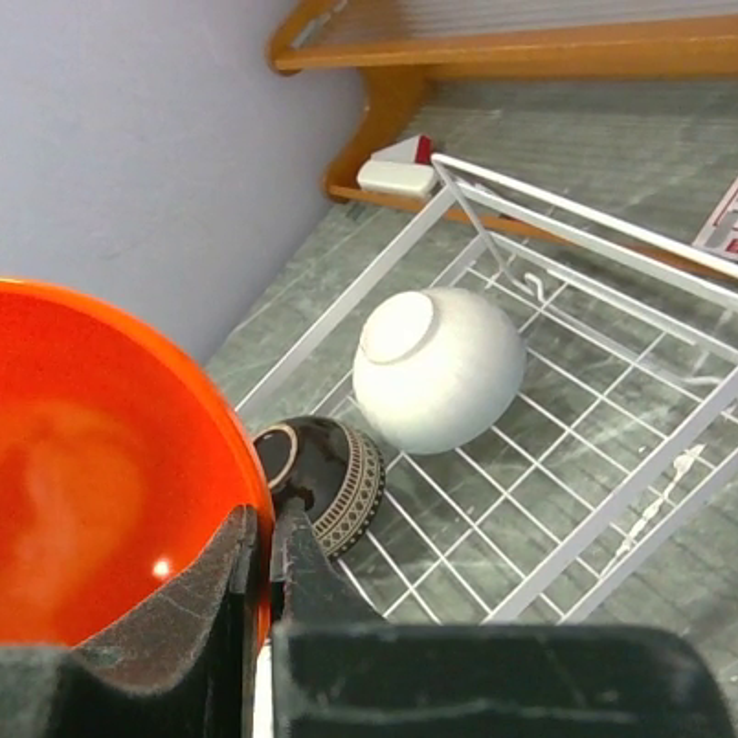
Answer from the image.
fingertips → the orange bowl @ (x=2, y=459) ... 7.5cm
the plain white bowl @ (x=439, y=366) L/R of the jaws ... right
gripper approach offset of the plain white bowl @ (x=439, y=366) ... 22.9cm
